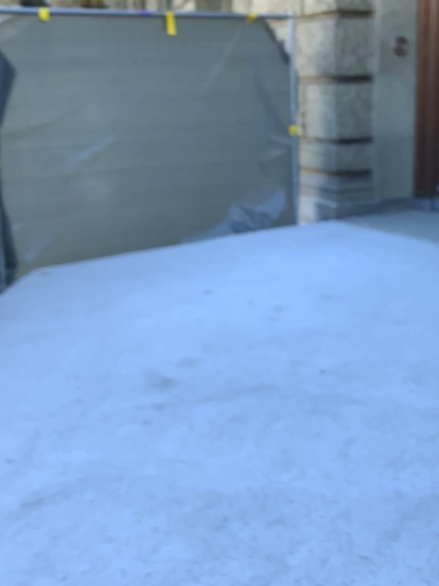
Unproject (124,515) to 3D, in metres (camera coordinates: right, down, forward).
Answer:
(-0.30, 0.70, 2.57)

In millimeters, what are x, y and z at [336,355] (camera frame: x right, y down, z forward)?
(543, 291, 3717)

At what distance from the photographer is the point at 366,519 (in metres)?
2.46

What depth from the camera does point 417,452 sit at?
9.22 ft

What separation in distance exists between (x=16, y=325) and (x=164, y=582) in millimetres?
2484

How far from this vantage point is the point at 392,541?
234cm

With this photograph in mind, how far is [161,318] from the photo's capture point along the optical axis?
14.4ft

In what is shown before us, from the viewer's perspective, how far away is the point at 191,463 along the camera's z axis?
2849 mm

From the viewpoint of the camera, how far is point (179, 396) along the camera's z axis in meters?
3.40

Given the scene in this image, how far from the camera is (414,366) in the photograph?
352cm

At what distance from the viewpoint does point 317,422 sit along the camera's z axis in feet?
10.1

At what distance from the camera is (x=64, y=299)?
16.0ft

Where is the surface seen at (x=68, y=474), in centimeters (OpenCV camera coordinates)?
(-52, 62, 283)
